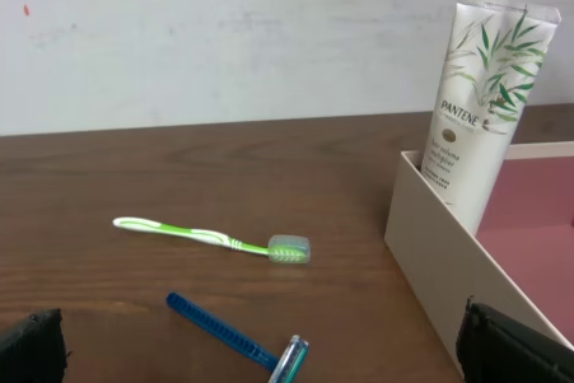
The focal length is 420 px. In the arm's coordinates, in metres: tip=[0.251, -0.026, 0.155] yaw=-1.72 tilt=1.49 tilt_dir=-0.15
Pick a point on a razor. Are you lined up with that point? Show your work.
Razor: at (227, 328)
Where the gripper would land, going straight down: below the image
Gap right in the image ≈ -0.016 m
Gap up in the image ≈ 0.131 m
Image right, in the arm's axes = (cos(yaw), sin(yaw)) = (cos(-1.72), sin(-1.72)) = (-0.149, -0.989)
Image up, in the arm's axes = (-sin(yaw), cos(yaw)) = (0.989, -0.149)
Move = gap right × image right + gap up × image up = -0.016 × (-0.149, -0.989) + 0.131 × (0.989, -0.149) = (0.132, -0.004) m
Goal = tip + move = (0.251, -0.026) + (0.132, -0.004) = (0.383, -0.030) m
Distance to move = √(0.132² + (-0.004)²) = 0.132 m
Lined up (within 0.02 m)? 0.132 ≥ 0.02, so no
